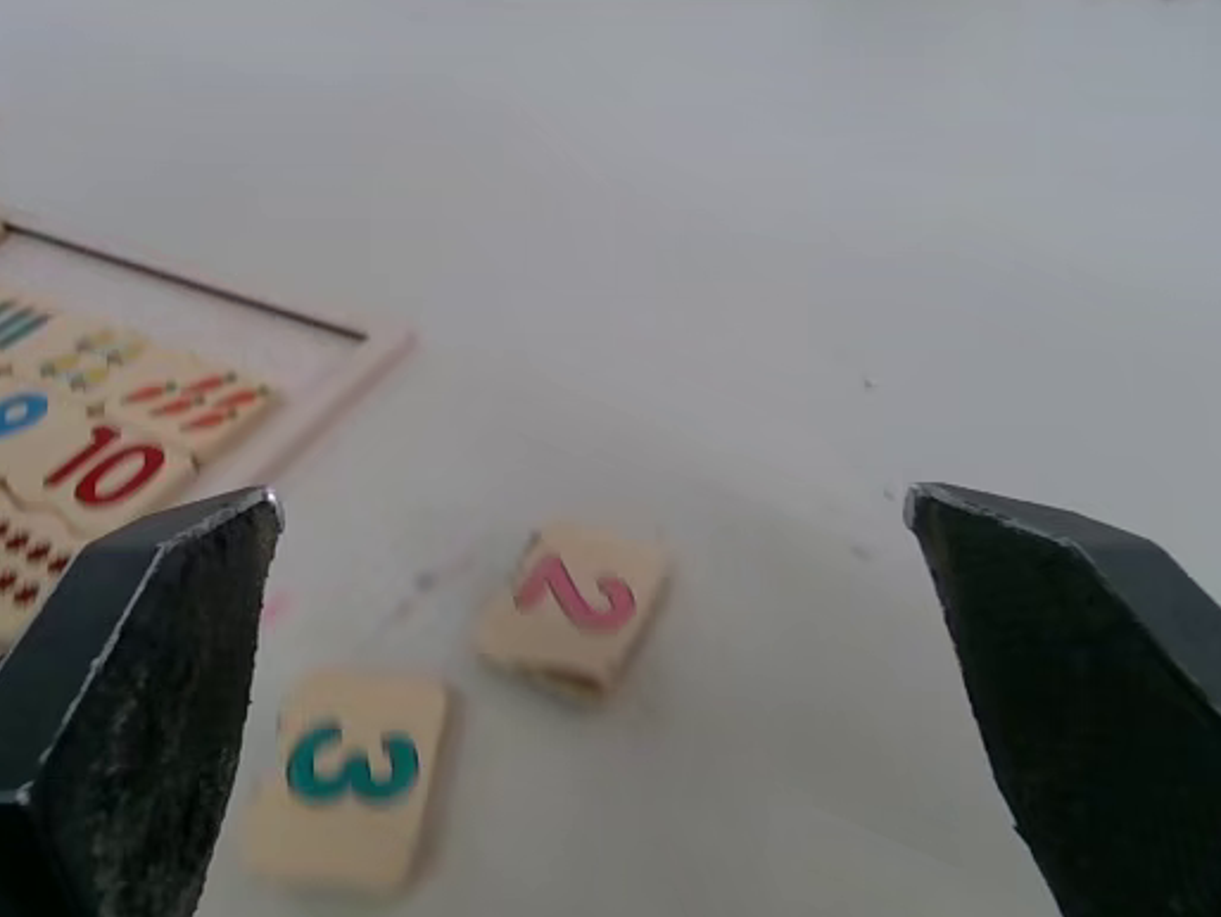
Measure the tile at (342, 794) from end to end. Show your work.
True span ≈ 3.6 cm
Endpoints: (320, 886), (373, 674)
Span in pixels = √((373 - 320)² + (886 - 674)²) = 219 px
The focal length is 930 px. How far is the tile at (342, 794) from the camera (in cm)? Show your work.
Distance = focal length × true span / span in pixels = 930 × 3.6 / 219 = 15.3 cm
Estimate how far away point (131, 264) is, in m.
0.28
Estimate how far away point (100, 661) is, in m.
0.06
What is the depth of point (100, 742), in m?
0.06
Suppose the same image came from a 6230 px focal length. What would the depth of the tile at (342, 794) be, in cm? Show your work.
Distance = focal length × true span / span in pixels = 6230 × 3.6 / 219 = 102.4 cm
